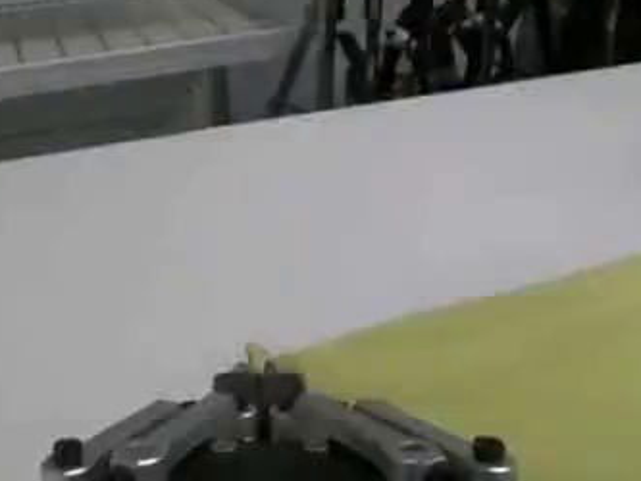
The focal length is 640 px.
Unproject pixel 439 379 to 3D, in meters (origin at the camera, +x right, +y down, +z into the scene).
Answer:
(0.042, 0.050, 0.240)

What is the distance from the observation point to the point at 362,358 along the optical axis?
0.812ft

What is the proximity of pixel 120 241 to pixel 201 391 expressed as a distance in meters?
0.116

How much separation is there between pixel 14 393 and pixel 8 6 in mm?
1025

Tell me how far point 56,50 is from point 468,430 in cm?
81.0

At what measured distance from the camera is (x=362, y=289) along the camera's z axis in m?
0.286

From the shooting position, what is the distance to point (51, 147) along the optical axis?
1144mm

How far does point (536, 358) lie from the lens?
25.3cm

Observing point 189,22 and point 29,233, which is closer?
point 29,233

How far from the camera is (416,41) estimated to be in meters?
1.053

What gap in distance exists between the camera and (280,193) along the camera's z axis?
0.362m

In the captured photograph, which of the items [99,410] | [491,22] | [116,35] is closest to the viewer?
[99,410]

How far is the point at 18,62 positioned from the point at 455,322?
2.456 ft

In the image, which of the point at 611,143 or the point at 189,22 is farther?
the point at 189,22

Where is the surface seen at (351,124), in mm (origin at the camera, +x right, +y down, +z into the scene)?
(20, -82, 454)

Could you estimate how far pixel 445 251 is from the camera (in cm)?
31.6

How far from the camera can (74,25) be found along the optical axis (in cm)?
94.4

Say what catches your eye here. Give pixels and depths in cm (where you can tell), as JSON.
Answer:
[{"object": "fabric", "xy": [260, 362]}, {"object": "shirt", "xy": [605, 385], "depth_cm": 24.3}]
